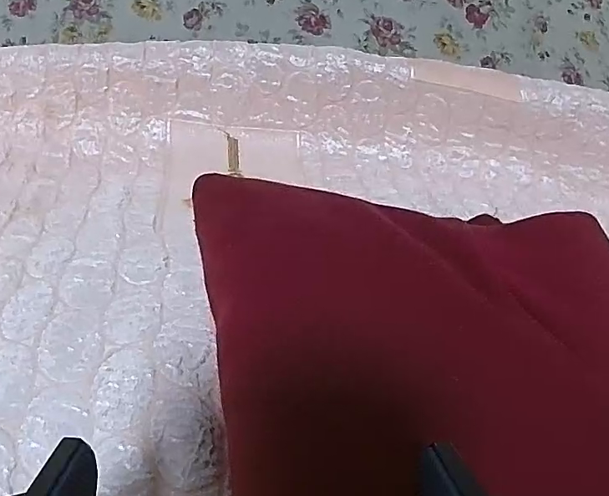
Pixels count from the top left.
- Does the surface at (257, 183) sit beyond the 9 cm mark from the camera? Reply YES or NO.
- YES
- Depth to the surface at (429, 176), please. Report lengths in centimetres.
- The surface at (429, 176) sits about 41.0 cm away.
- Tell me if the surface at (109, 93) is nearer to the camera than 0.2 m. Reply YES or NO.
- NO
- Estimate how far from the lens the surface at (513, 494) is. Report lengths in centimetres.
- Looks like 12.5 cm.
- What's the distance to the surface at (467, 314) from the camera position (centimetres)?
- It's roughly 17.7 cm from the lens.
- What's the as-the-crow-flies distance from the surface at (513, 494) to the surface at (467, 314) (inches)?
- Roughly 2.7 in in a straight line.
